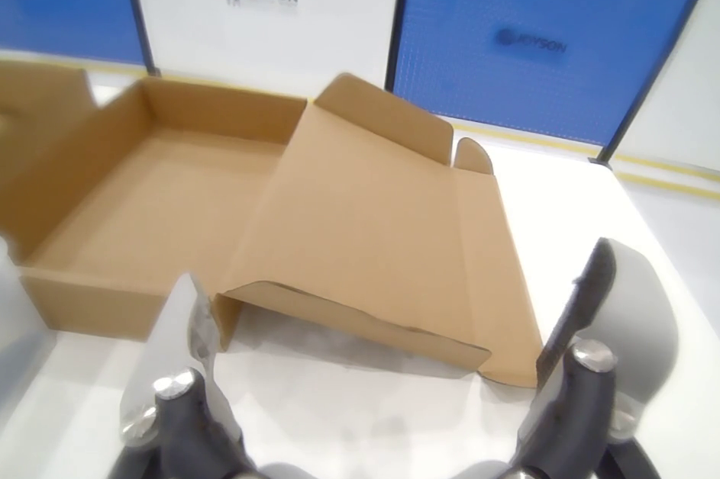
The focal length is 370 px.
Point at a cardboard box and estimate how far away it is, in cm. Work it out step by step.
Position in the image: (333, 211)
Endpoints: (17, 180), (511, 239)
Span in pixels = √((511 − 17)² + (239 − 180)²) = 498 px
Physical span ≈ 48.5 cm
Distance = focal length × physical span ÷ span in pixels = 370 × 48.5 ÷ 498 = 36.0 cm
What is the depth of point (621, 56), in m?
2.048
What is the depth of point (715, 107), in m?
2.224
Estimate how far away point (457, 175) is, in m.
0.501
